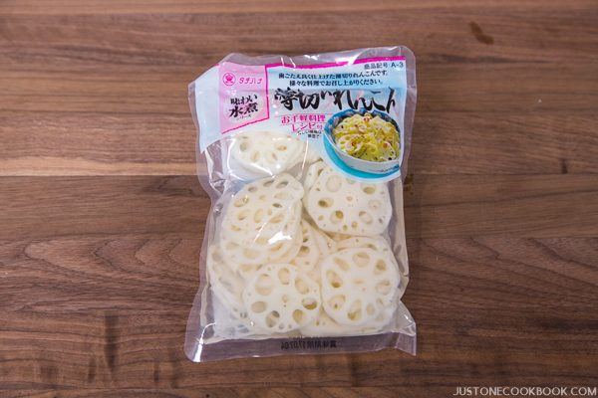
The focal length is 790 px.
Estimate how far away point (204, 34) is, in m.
0.644
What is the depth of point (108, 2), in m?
0.653
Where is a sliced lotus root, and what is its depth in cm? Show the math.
Position in the image: (348, 205)
Edge pixels: (307, 194), (391, 215)
Apparent size = √((391 − 307)² + (215 − 194)²) = 87 px
Actual size ≈ 5.9 cm
Depth = focal length × actual size ÷ apparent size = 790 × 5.9 ÷ 87 = 53.6 cm
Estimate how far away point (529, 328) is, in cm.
55.8
